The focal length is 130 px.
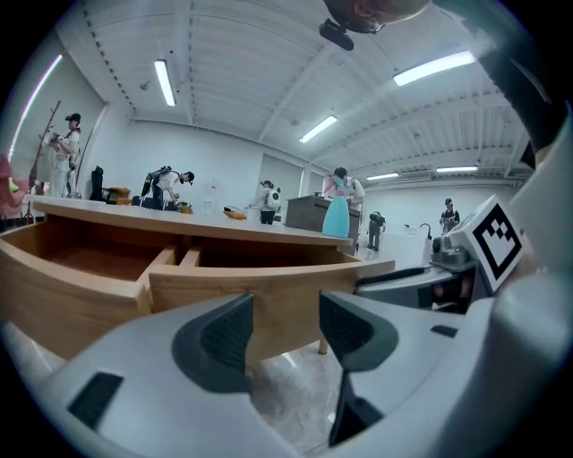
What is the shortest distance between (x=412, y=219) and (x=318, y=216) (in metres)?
4.73

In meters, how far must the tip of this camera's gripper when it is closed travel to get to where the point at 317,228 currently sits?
1.10

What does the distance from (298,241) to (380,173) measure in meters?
5.25

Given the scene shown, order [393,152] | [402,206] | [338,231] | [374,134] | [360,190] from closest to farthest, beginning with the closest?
[338,231]
[360,190]
[374,134]
[393,152]
[402,206]

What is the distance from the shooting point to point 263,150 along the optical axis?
3.58 m

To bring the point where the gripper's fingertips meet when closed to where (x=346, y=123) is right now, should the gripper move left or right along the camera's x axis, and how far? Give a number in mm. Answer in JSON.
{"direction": "right", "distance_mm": 1274}

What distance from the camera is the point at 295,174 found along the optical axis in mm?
4269

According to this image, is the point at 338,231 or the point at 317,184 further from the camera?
the point at 317,184

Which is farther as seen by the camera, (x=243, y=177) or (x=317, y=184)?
(x=317, y=184)

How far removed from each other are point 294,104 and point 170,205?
3439 mm

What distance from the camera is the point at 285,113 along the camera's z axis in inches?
92.94

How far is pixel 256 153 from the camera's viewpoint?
3484 millimetres

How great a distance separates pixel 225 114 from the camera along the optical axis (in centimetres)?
240.4

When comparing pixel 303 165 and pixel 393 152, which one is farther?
pixel 303 165

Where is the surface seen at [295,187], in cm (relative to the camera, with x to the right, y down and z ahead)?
(24.2, -134.1, 429.2)

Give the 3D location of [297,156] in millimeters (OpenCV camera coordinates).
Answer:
(334, -2368, 4155)

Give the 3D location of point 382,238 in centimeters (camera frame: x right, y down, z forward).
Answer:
(152.5, 16.1, 190.5)

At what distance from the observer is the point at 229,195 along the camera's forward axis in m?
3.26

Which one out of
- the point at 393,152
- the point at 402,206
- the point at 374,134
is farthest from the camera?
the point at 402,206

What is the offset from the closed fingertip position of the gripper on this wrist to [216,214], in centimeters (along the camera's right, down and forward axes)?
(-179.3, -40.8, 303.5)

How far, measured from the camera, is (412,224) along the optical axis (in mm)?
3669

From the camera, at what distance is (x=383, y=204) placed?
179.42 inches

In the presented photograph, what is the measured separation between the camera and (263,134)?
2.97 meters

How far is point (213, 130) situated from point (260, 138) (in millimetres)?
1225

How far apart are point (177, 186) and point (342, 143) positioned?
4.21 m

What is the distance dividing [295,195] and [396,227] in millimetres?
3872
